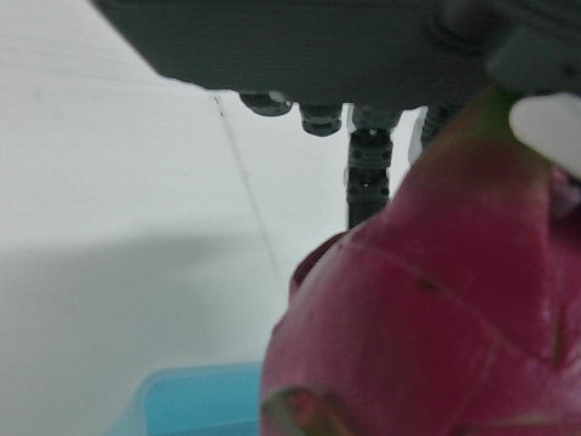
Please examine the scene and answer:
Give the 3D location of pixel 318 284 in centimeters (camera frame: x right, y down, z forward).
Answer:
(0.5, 1.1, 9.6)

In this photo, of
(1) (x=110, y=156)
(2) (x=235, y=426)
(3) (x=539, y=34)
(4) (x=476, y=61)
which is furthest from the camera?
(1) (x=110, y=156)

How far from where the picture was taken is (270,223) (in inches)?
16.90

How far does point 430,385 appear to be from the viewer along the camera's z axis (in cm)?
7.6

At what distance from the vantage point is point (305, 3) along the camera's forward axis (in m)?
0.08

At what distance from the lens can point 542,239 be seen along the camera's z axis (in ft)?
0.26

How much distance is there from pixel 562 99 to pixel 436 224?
0.96 inches

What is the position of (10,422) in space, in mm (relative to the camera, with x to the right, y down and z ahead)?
(-137, 100, 276)

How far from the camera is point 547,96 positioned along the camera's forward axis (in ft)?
0.25

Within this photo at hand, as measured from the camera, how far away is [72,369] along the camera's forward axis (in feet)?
0.99

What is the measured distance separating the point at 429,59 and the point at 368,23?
0.01 meters

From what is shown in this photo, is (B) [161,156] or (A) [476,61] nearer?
(A) [476,61]

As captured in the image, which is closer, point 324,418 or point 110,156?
point 324,418

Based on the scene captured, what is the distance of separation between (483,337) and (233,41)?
0.190 feet

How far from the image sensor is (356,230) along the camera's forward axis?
0.10 meters

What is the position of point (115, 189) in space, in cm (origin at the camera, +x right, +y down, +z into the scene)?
(-11.4, -1.8, 37.1)

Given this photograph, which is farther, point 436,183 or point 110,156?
point 110,156

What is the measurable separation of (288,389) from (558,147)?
56mm

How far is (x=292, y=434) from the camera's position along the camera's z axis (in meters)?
0.09

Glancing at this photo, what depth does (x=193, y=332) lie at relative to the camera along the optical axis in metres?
0.35

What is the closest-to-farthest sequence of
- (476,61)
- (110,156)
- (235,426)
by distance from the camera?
(476,61)
(235,426)
(110,156)

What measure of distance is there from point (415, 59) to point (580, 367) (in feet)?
0.17
